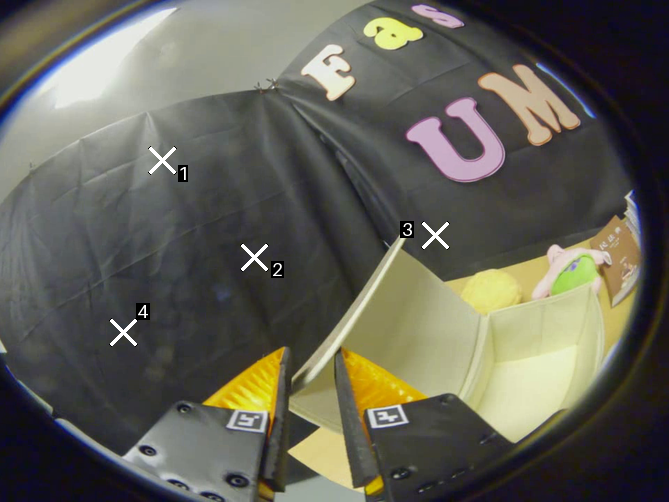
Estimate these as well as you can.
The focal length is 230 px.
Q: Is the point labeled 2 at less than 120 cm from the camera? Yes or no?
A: Yes.
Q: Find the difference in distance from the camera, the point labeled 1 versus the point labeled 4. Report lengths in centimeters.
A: 20.5 cm.
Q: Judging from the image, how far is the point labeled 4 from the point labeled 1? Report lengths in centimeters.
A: 64.2 cm.
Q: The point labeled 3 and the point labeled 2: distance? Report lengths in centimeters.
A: 71.3 cm.
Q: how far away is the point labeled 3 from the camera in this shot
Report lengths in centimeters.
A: 89.4 cm.
